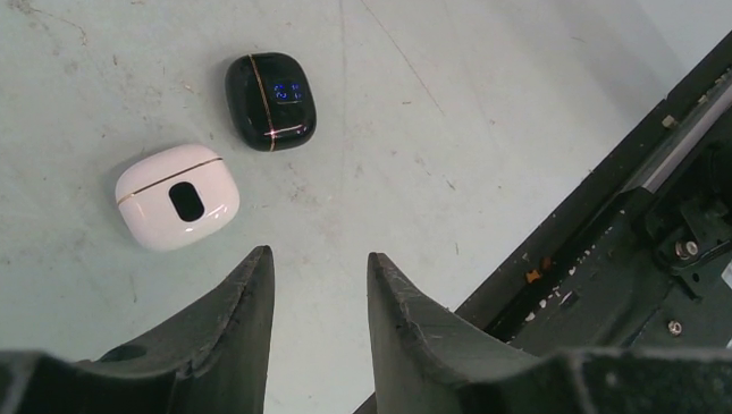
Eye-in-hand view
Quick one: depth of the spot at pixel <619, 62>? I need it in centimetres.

about 39.7 cm

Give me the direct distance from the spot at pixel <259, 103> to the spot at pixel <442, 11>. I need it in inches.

about 6.4 in

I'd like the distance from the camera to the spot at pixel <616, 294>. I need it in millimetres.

about 334 mm

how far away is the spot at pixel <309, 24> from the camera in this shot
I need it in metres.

about 0.293 m

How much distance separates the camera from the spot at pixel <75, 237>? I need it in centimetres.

about 21.5 cm

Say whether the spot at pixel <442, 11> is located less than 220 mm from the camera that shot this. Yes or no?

no

